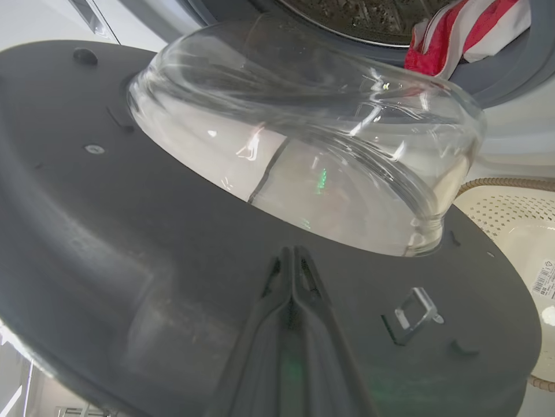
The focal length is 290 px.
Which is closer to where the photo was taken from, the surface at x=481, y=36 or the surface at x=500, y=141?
The surface at x=481, y=36
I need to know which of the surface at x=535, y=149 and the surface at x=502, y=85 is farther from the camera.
The surface at x=535, y=149
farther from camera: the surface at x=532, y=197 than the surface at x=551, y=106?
Yep
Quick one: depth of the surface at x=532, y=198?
418 mm
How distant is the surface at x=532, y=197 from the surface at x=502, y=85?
292 mm
